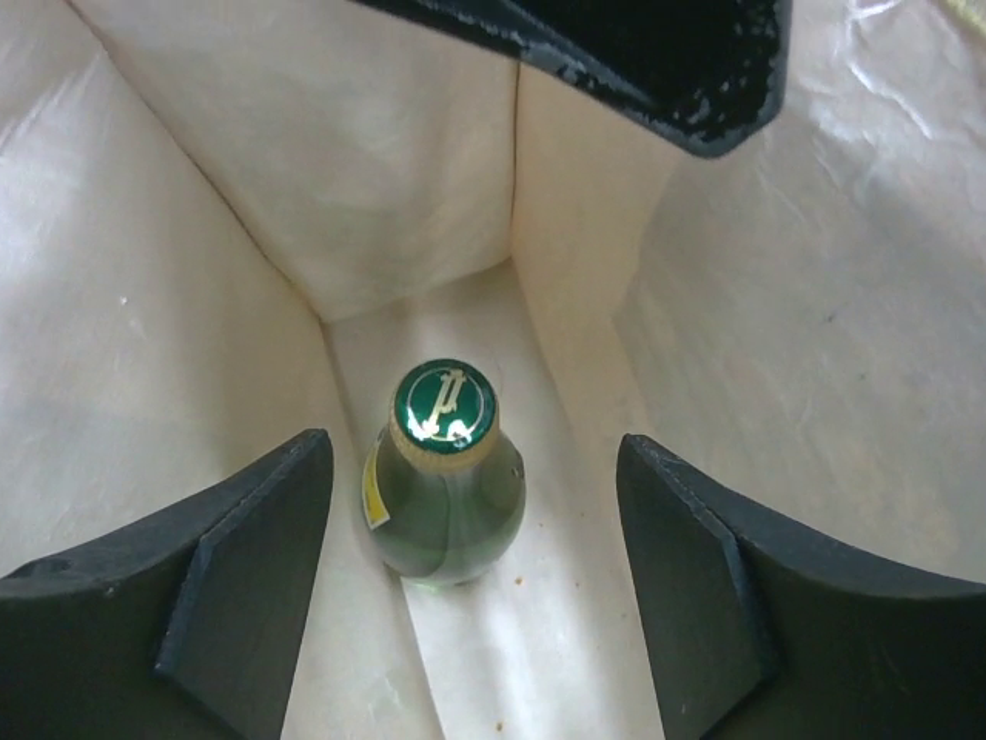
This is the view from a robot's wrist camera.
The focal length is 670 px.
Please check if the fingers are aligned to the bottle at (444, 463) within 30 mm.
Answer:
yes
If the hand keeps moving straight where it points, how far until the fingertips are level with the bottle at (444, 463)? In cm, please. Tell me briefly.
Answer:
The approach-axis offset between the TCP and the bottle at (444, 463) is 0.8 cm.
